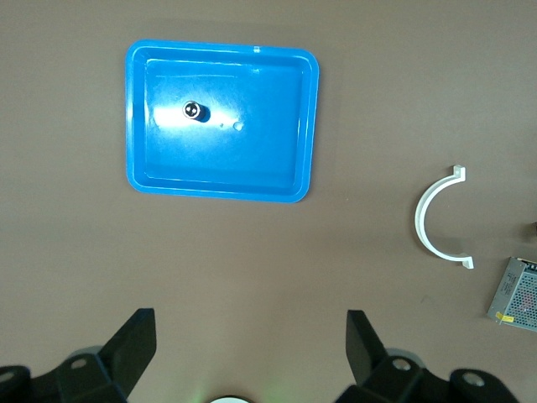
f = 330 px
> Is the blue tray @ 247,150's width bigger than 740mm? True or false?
false
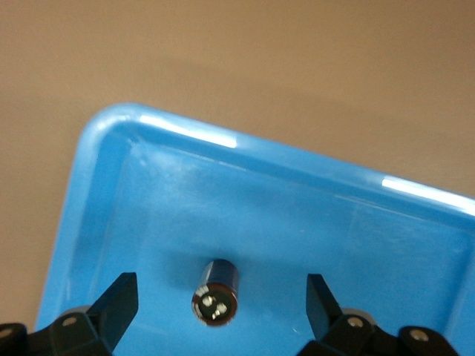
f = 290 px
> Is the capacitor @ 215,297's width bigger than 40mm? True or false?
false
